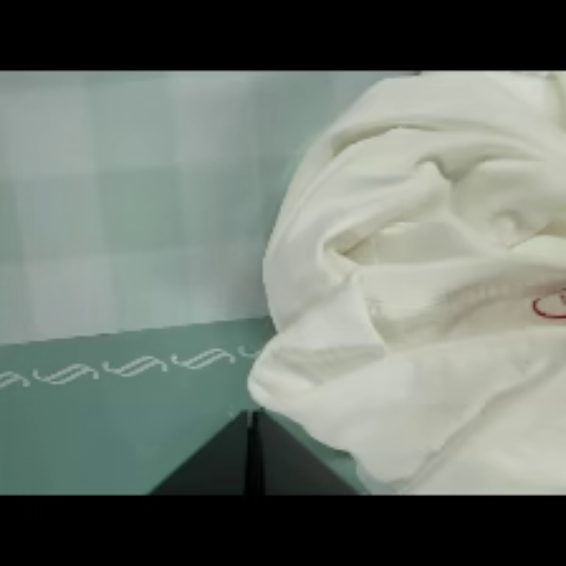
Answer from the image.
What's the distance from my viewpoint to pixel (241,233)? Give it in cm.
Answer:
It's roughly 32.4 cm from the lens.
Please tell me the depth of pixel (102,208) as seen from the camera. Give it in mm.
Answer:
313 mm from the camera.
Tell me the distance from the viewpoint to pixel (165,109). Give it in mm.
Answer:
The depth is 306 mm.
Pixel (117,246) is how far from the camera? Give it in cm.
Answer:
Approximately 31.8 cm.
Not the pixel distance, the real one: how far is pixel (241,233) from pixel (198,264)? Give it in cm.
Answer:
Estimated: 2.9 cm.
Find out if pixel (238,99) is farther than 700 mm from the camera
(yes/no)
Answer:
no
